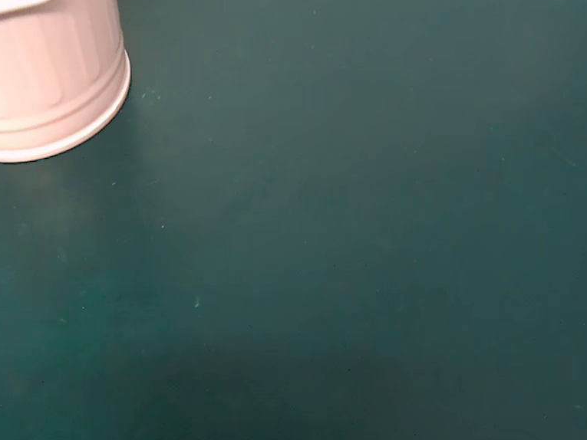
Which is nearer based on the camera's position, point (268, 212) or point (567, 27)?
point (268, 212)

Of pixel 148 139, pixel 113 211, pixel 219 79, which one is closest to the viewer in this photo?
pixel 113 211

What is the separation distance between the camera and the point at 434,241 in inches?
8.59

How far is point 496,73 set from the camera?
0.929ft

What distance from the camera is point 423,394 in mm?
182

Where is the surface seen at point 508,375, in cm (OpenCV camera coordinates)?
(6.9, 4.9, 19.1)

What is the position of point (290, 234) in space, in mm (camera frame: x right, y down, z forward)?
(-3, 5, 208)

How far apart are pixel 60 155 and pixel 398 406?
162 millimetres

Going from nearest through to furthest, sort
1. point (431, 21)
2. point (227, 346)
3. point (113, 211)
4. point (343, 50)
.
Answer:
point (227, 346) < point (113, 211) < point (343, 50) < point (431, 21)

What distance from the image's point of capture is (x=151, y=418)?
0.16 m

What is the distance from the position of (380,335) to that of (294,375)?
0.04 metres

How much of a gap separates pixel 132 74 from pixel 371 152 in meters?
0.12

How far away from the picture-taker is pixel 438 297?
20.4cm

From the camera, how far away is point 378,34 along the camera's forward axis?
0.946 ft

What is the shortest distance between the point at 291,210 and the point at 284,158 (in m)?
0.03

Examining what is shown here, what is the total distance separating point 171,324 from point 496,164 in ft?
0.51

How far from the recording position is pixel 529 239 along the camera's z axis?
0.740 ft

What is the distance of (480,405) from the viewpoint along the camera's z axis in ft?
0.60

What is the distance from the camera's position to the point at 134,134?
0.740ft

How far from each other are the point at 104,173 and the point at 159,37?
0.09 m

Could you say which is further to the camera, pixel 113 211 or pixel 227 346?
pixel 113 211

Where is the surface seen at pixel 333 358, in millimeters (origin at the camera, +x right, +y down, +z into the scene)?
(12, 44, 183)

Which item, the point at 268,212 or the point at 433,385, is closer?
the point at 433,385
